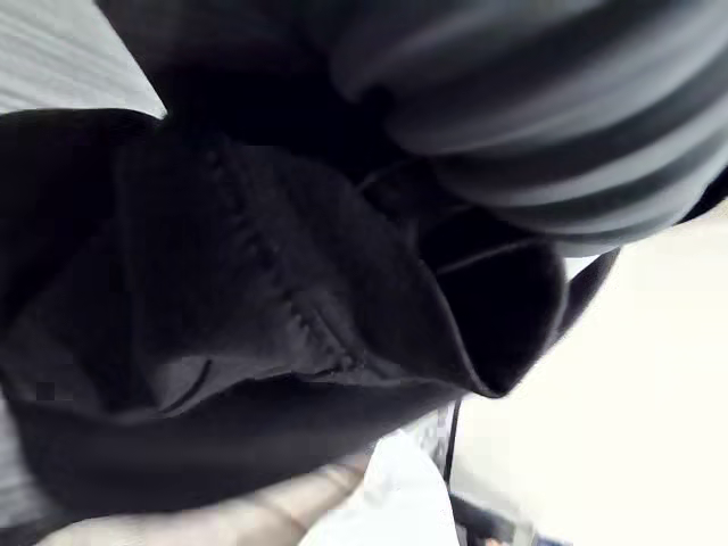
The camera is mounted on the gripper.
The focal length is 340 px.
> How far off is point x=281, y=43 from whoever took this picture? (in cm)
5.3 cm
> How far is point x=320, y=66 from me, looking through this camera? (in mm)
56 mm
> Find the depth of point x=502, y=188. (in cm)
6.4 cm
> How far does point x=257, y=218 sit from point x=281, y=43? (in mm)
35 mm
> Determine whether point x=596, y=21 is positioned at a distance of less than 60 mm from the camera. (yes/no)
yes
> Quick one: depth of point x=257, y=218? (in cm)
7.7 cm
